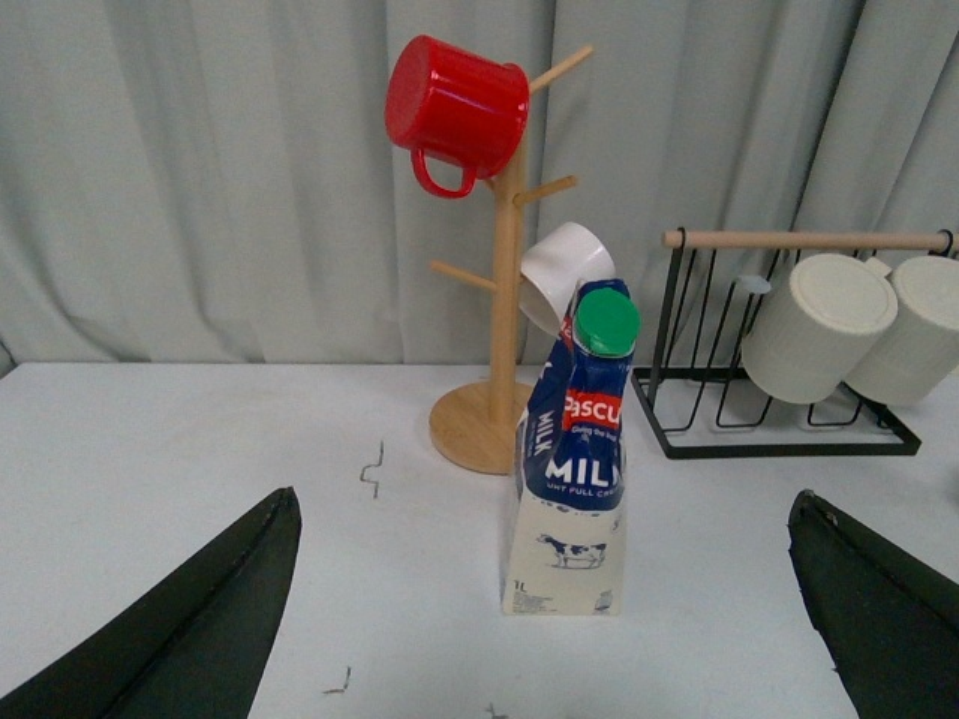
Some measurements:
The alignment correction needed for the red mug @ [457, 105] in the gripper's frame is 2 centimetres left and 3 centimetres up.
To line the gripper up with the cup @ [820, 321], it needs to move 23 centimetres right.
Along where the gripper points, the separation between its tips and the red mug @ [457, 105] is 31 centimetres.
